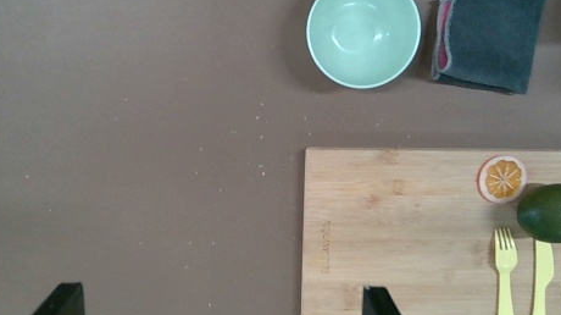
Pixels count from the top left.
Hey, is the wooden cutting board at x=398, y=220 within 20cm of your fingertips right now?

no

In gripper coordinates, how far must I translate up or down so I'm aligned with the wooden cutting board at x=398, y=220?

down 10.1cm

